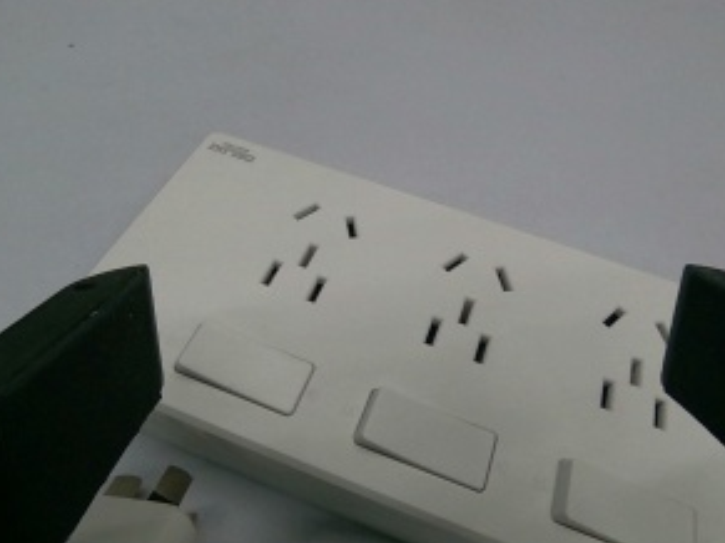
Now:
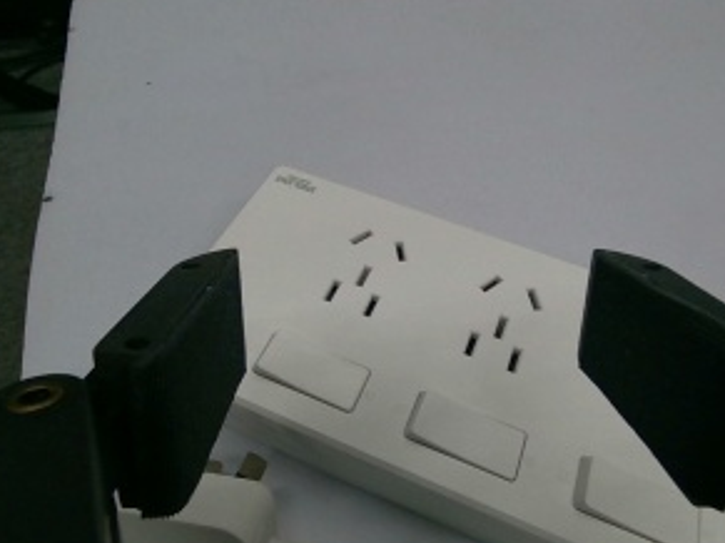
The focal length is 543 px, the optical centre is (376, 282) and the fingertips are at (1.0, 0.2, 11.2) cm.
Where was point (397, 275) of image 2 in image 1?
[347, 254]
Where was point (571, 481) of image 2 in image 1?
[549, 490]
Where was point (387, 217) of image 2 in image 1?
[337, 190]
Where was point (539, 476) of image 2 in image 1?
[512, 485]
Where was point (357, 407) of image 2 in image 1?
[298, 409]
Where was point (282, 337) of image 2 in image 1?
[210, 328]
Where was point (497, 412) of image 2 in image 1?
[462, 410]
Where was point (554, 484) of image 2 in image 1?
[529, 493]
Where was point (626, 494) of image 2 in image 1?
[613, 502]
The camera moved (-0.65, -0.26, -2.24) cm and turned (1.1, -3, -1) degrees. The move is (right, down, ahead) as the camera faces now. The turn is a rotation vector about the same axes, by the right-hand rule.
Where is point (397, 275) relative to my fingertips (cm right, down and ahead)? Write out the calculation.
Match in image 1: (347, 254)
Lens distortion: small
Corrected for the turn = (347, 254) rotated by (-1.1, 3, 1) degrees = (376, 264)
Disparity in x = 376 − 397 = -21 px
Pixels from centre = 376 − 376 = 0 px
Depth = (focal length × move right − pixels from centre × move ahead) / disparity = (543 × (-0.65) − 0 × (-2.24)) / (-21) = (-352.95 − 0) / (-21) = -352.95 / (-21) = 16.8 cm
Right of the camera = (x − centre x) × depth / focal length = (397 − 376) × 16.8 / 543 = 0.6 cm
Down from the camera = (y − centre y) × depth / focal length = (275 − 282) × 16.8 / 543 = -0.2 cm
Offset = (right, down, depth) − fingertips = (0.6, -0.2, 16.8) − (1.0, 0.2, 11.2) = (-0.4, -0.4, 5.6) cm
If I closed now, would that point be between the fingertips? no
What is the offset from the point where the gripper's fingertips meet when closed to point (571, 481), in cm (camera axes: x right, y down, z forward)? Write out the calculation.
Match in image 1: (549, 490)
Lens distortion: small
Corrected for the turn = (549, 490) rotated by (-1.1, 3, 1) degrees = (578, 509)
Disparity in y = 509 − 481 = 28 px
Pixels from centre = 509 − 282 = 227 px
Depth = (focal length × move down − pixels from centre × move ahead) / disparity = (543 × (-0.26) − 227 × (-2.24)) / 28 = (-141.18 − (-508.48)) / 28 = 367.3 / 28 = 13.1 cm
Right of the camera = (x − centre x) × depth / focal length = (571 − 376) × 13.1 / 543 = 4.7 cm
Down from the camera = (y − centre y) × depth / focal length = (481 − 282) × 13.1 / 543 = 4.8 cm
Offset = (right, down, depth) − fingertips = (4.7, 4.8, 13.1) − (1.0, 0.2, 11.2) = (3.7, 4.6, 1.9) cm
If I closed now, would that point be between the fingertips? no
